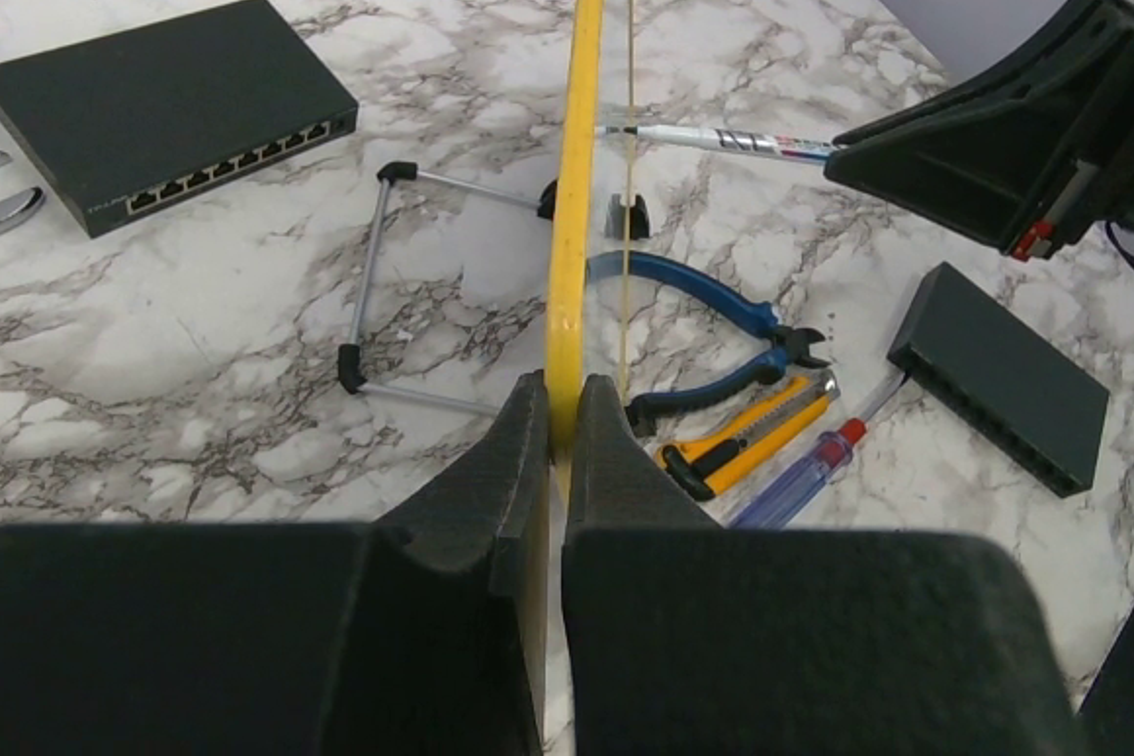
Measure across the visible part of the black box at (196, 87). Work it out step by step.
True size ≈ 15.9 cm
Edge pixels: (30, 155), (305, 43)
Apparent size = √((305 − 30)² + (155 − 43)²) = 297 px
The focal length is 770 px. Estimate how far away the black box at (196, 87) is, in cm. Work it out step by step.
Distance from the camera = focal length × true size / apparent size = 770 × 15.9 / 297 = 41.2 cm
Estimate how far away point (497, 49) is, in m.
0.556
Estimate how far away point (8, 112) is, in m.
0.376
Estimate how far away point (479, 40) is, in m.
0.555
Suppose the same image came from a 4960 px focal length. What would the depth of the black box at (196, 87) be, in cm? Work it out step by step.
Distance from the camera = focal length × true size / apparent size = 4960 × 15.9 / 297 = 265.5 cm
